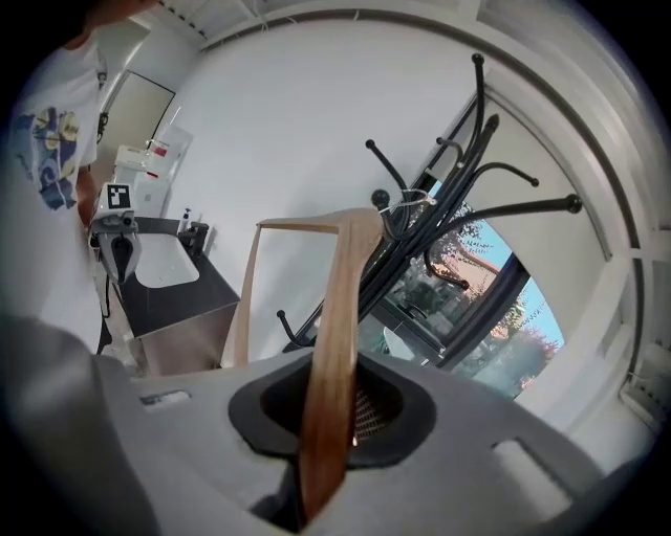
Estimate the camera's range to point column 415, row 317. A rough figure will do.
77 cm
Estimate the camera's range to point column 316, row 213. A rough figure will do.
55 cm
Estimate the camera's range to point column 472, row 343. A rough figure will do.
62 cm
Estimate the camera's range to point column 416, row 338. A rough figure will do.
75 cm
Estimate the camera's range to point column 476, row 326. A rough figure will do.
63 cm
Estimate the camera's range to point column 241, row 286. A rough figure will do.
68 cm
